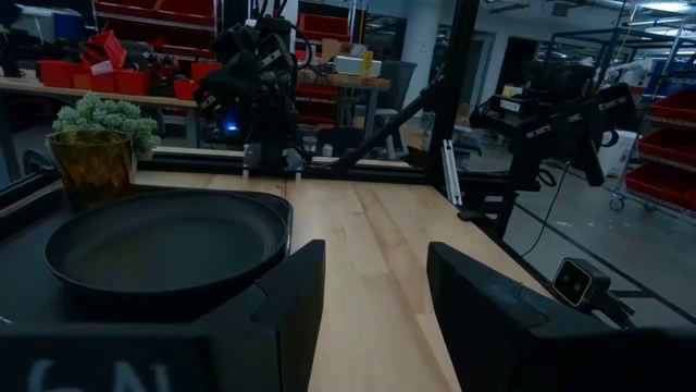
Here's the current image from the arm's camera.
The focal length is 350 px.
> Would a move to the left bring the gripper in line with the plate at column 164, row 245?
yes
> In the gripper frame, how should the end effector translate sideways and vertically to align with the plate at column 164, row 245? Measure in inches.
The gripper should go 9.4 in left and 5.7 in down.
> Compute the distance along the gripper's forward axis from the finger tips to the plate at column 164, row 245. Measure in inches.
Around 11.3 in forward.
